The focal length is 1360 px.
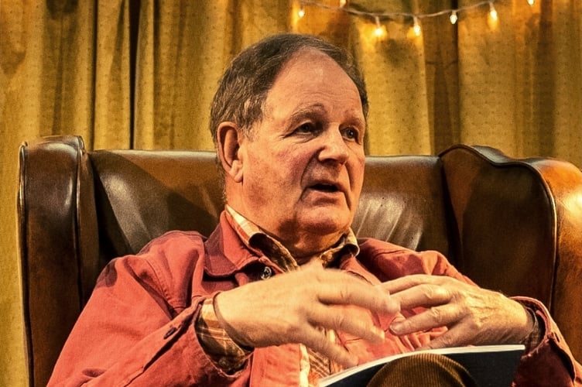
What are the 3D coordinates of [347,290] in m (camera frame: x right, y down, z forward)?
(0.06, 0.11, 1.52)

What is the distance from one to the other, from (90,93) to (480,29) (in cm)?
116

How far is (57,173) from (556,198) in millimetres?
836

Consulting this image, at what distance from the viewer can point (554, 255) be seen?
89.3 inches

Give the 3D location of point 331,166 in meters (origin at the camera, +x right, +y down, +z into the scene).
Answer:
(0.07, -0.04, 2.23)

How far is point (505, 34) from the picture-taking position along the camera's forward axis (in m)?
3.95

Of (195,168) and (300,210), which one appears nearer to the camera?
(300,210)

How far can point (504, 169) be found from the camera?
2.59 m

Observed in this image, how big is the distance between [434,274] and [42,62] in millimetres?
1536

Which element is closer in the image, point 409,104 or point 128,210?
point 128,210

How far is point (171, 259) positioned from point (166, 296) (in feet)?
0.34

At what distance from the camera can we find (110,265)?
2.20 m

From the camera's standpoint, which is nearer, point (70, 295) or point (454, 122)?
point (70, 295)

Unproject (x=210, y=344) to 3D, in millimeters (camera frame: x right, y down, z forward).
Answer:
(-97, 182, 1643)

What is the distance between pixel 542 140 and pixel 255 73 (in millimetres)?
1866

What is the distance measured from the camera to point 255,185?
2.27 meters

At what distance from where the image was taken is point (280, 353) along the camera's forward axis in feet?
6.62

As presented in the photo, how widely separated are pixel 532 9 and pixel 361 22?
532 mm

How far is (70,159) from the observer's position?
7.33 feet

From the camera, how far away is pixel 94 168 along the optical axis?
2.63m

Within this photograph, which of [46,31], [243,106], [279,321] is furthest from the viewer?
[46,31]

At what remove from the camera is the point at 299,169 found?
221 cm

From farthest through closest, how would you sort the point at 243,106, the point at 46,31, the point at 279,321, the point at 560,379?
the point at 46,31, the point at 243,106, the point at 560,379, the point at 279,321
